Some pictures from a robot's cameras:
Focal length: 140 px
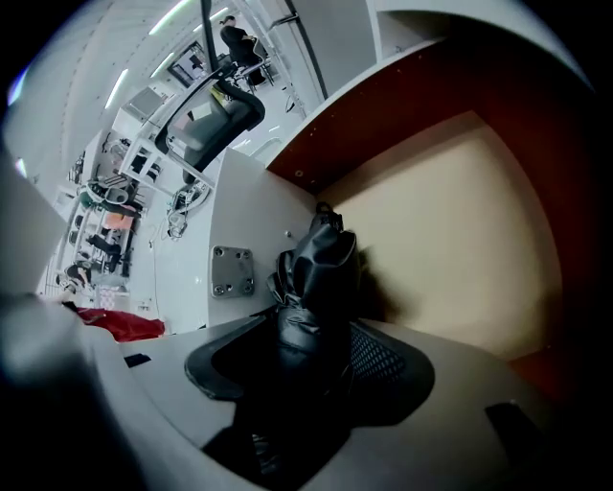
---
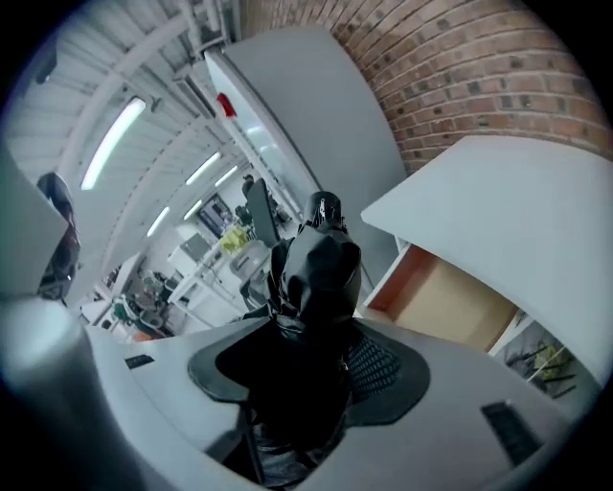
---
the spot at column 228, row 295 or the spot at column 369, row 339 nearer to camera spot at column 369, row 339
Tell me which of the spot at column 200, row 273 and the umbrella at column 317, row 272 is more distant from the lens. spot at column 200, row 273
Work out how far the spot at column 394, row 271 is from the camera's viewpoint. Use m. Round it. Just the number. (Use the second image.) 0.34
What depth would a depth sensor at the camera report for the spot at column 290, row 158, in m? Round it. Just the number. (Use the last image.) 0.47
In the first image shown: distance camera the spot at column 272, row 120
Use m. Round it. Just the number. 1.07
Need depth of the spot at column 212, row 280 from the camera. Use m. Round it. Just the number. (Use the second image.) 1.39
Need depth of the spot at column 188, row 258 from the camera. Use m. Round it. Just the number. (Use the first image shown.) 1.10
